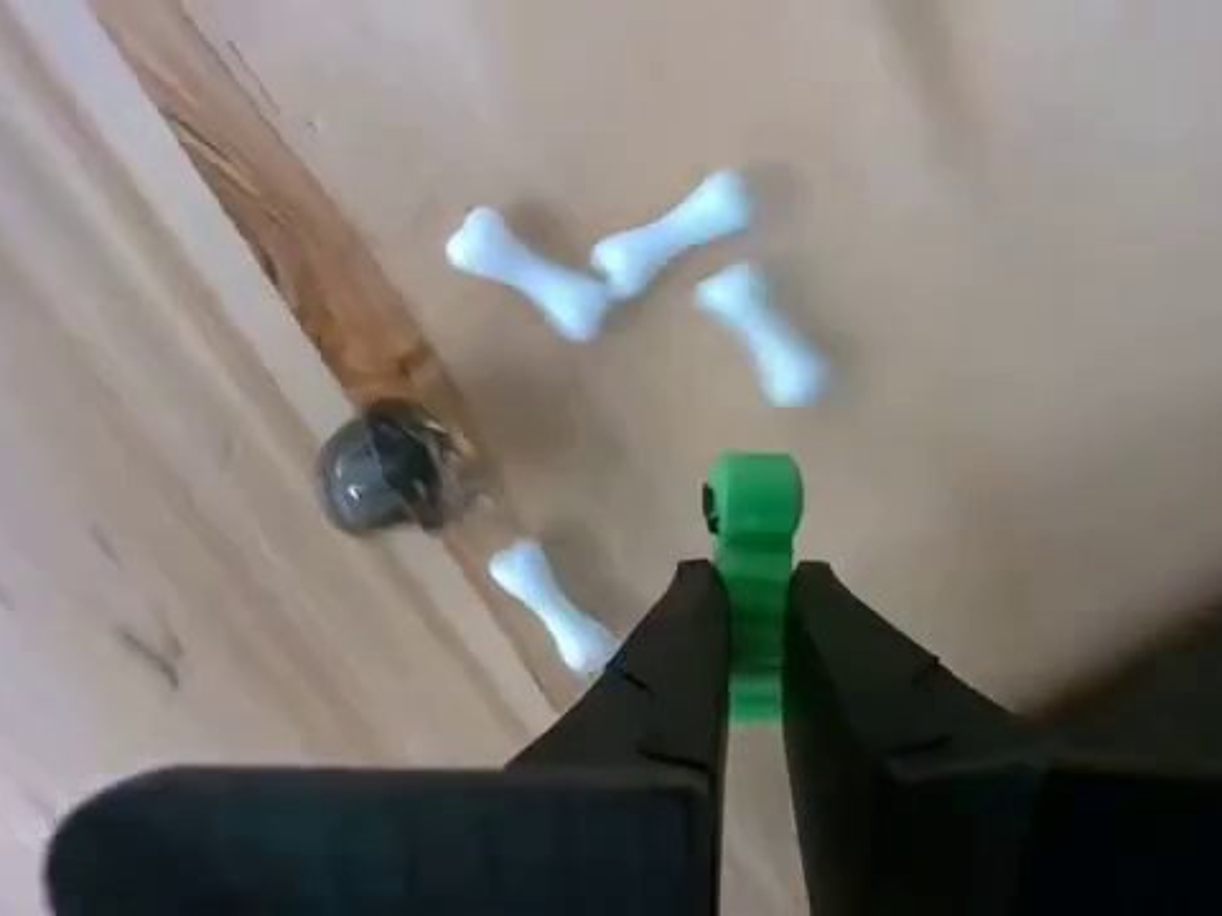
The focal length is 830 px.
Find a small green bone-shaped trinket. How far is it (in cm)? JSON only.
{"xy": [749, 520], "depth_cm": 10.4}
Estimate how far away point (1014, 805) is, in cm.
4.1
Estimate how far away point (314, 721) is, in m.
0.14
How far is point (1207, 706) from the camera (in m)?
0.14
